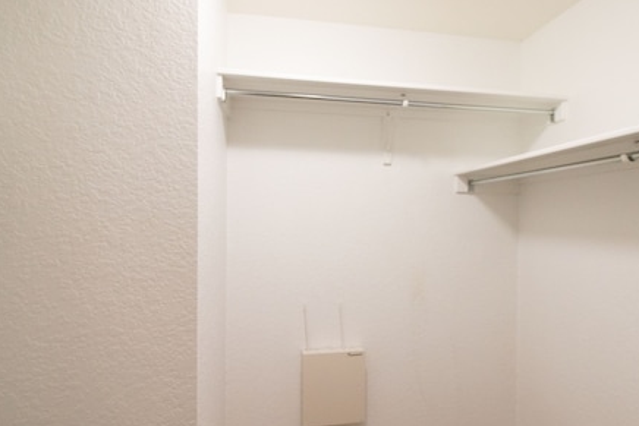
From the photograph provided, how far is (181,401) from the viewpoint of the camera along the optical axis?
1.09 m

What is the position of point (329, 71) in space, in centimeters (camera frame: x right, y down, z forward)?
(6, -73, 189)

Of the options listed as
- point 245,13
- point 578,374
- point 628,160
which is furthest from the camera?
point 245,13

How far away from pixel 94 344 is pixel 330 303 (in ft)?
3.41

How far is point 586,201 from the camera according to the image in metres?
1.50

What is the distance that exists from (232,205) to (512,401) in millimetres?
1877

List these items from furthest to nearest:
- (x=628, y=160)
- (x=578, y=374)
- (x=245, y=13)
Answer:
(x=245, y=13) → (x=578, y=374) → (x=628, y=160)

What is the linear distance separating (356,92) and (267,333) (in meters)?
1.23

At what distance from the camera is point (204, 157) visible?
1210 mm

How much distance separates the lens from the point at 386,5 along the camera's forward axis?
1732 mm

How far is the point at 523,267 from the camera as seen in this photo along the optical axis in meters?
1.89

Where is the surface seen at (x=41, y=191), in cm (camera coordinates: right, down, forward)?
(-76, -6, 110)

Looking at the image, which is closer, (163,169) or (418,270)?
(163,169)

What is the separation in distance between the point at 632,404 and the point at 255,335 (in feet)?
5.33

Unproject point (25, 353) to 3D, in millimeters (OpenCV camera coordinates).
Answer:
(-809, 396, 1083)

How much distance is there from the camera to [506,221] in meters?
1.94

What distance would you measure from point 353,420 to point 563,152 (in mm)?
1540

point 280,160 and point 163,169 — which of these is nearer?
point 163,169

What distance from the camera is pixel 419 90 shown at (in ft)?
5.06

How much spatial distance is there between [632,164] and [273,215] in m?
1.54

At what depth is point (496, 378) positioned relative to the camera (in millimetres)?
1890

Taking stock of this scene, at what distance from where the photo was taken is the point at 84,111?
43.5 inches
